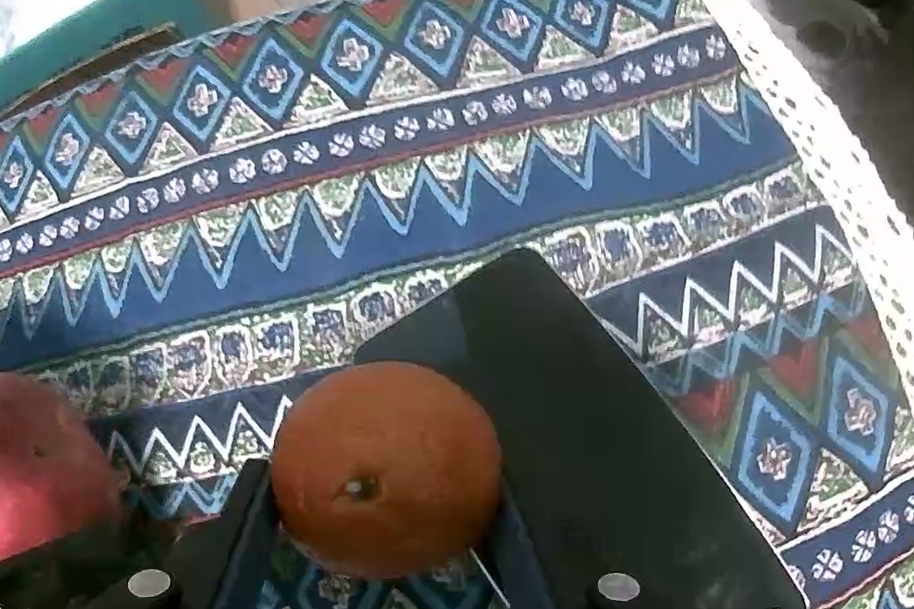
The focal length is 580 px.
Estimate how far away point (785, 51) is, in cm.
18.5
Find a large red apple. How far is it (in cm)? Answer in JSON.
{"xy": [11, 472], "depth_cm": 13.8}
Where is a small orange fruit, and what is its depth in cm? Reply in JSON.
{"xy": [387, 456], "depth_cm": 9.4}
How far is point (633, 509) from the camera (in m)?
0.149
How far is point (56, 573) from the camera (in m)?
0.117
